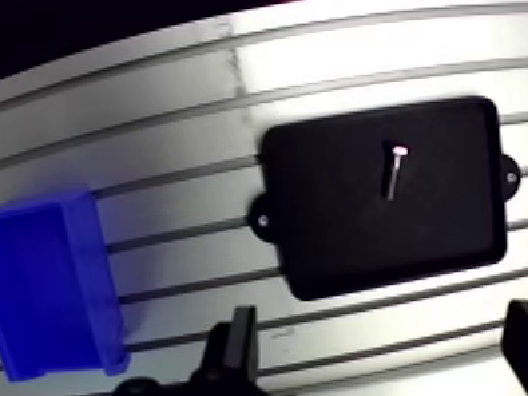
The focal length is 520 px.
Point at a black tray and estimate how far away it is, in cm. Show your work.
Position in the image: (360, 241)
Opposite edges: (368, 111), (400, 280)
Apparent span = sqrt((400 - 368)**2 + (280 - 111)**2) = 172 px
Actual span ~ 15.0 cm
Depth = focal length * actual span / apparent span = 520 * 15.0 / 172 = 45.3 cm
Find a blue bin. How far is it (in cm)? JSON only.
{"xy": [32, 244], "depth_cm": 42.9}
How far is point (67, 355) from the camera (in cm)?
44.2
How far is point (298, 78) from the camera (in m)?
0.396
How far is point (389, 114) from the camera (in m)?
0.403
